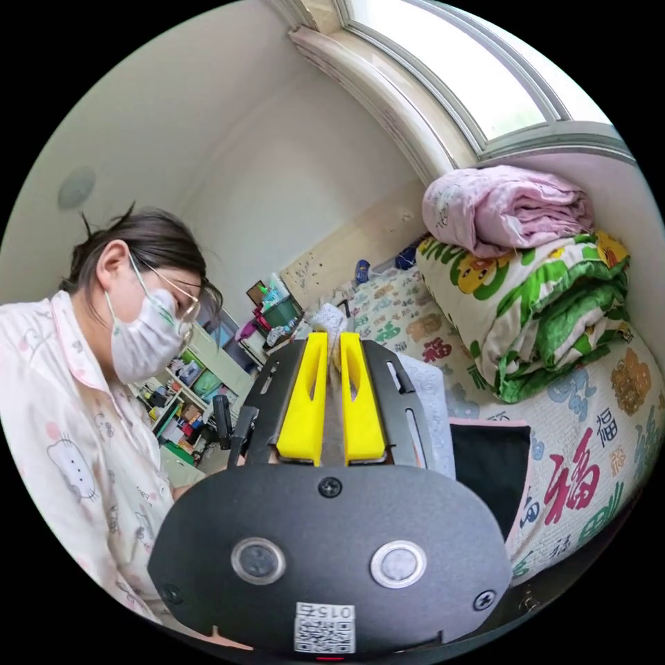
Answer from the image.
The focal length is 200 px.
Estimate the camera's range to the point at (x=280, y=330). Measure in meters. 2.36 meters
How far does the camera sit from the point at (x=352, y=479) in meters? 0.05 meters
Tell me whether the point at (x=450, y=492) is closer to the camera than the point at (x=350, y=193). Yep
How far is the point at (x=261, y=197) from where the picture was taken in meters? 1.86 meters
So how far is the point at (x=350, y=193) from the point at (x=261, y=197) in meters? 1.04 meters
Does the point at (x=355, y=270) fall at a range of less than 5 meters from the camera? Yep
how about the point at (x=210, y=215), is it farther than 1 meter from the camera Yep
